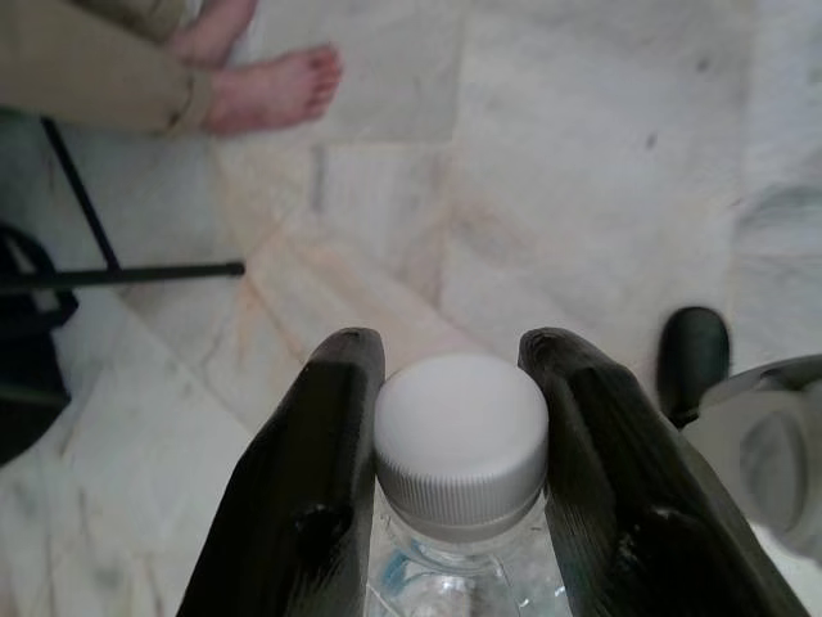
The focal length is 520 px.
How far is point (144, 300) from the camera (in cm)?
86.4
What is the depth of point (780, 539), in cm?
27.0
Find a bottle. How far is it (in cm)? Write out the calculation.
Location: (460, 445)
Opposite edges: (379, 485), (542, 485)
Size in the image = 542 - 379 = 163 px
Actual size ≈ 2.4 cm
Depth = focal length × actual size / size in the image = 520 × 2.4 / 163 = 7.7 cm
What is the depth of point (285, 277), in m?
0.76
